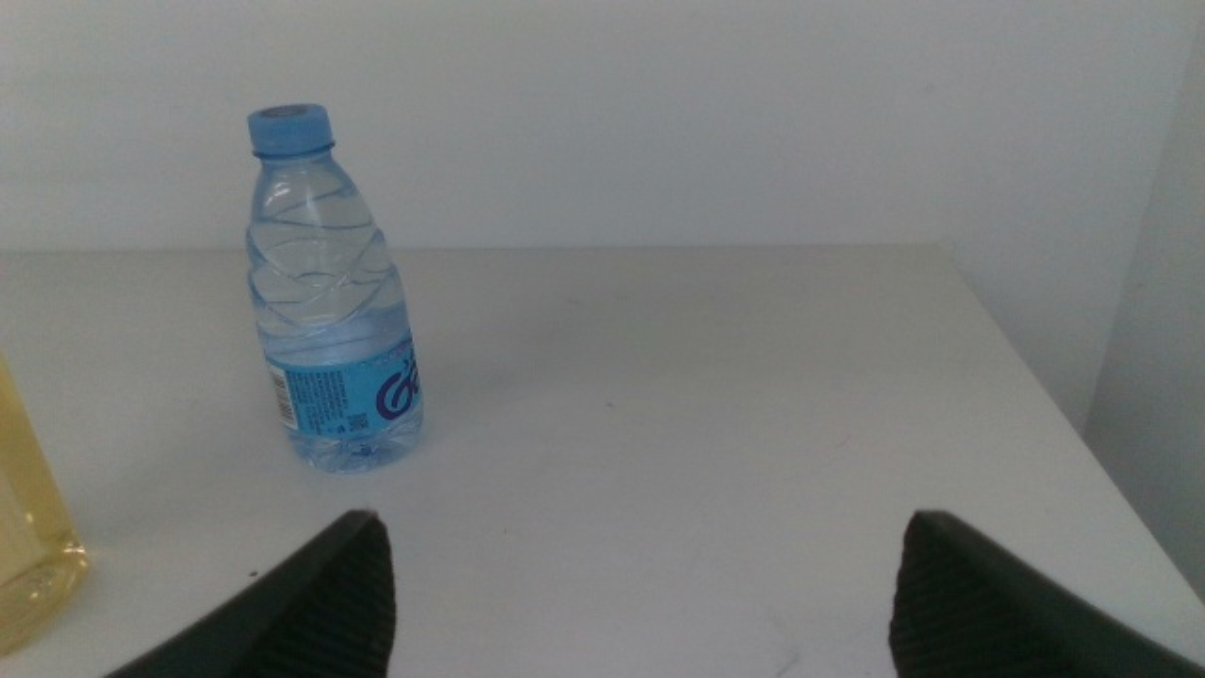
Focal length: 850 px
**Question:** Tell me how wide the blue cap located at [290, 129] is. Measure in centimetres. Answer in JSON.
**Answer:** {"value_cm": 2.1}

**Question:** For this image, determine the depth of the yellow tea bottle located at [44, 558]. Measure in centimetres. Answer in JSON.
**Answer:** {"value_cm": 32.7}

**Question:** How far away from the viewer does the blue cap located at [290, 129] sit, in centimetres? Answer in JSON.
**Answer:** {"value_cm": 33.7}

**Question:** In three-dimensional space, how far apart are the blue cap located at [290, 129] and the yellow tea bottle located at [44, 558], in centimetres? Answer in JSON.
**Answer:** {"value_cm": 19.0}

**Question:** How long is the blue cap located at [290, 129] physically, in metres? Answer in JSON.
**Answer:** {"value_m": 0.030}

